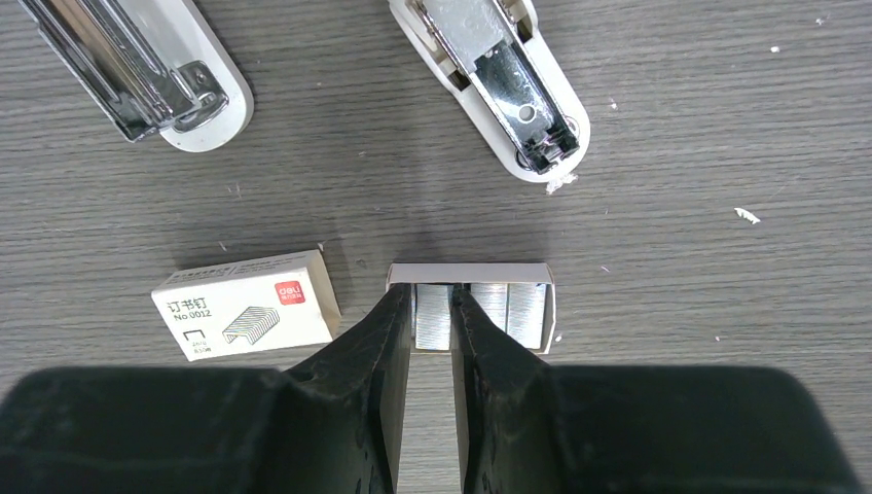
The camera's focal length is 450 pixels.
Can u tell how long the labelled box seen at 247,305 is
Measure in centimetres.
I'd put the labelled box seen at 247,305 at 5.7 centimetres.
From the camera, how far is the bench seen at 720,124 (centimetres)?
About 13.3 centimetres.
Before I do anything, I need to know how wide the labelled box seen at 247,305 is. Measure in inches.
Probably around 1.3 inches.
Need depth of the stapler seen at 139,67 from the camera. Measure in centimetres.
It's 10.6 centimetres away.
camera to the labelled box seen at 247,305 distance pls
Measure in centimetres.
14.7 centimetres from the camera.
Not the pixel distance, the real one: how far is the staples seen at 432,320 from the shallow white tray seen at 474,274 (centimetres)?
I get 2.2 centimetres.
